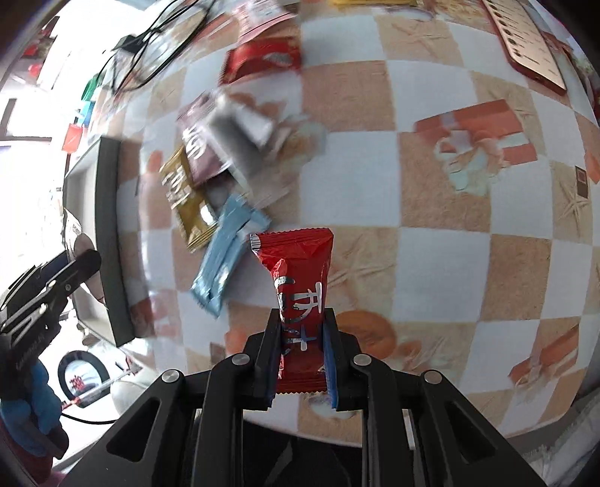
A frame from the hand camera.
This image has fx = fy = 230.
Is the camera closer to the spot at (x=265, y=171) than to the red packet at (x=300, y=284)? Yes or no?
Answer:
No
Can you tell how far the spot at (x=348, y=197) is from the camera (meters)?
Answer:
0.167m or so.
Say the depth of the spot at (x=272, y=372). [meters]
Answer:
Approximately 0.074m.
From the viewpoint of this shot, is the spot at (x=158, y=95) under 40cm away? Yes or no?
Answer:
Yes
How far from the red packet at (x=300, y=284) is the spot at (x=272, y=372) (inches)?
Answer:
About 1.5in.
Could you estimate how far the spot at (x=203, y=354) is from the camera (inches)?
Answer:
The spot at (x=203, y=354) sits about 9.5in away.
